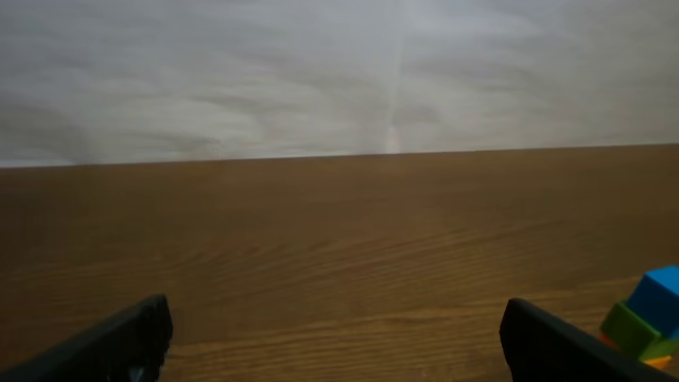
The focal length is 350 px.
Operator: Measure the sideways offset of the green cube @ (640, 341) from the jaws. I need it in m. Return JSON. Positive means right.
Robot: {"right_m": 0.186}
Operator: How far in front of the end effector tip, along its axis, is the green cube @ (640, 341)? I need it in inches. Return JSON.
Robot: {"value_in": 3.6}
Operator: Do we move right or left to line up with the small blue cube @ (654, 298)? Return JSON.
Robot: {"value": "right"}
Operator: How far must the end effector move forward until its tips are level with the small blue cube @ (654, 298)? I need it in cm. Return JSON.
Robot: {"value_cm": 9.8}
